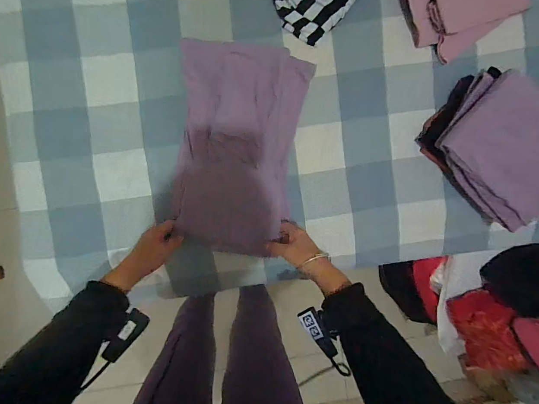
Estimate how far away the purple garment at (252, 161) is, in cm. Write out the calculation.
Edges: (249, 45), (232, 254)
Actual span: about 41.5 cm
Span in the image = sqrt((249 - 232)^2 + (254 - 45)^2) = 210 px
Focal length: about 270 px
Distance from the camera = focal length * actual span / span in the image = 270 * 41.5 / 210 = 53.4 cm
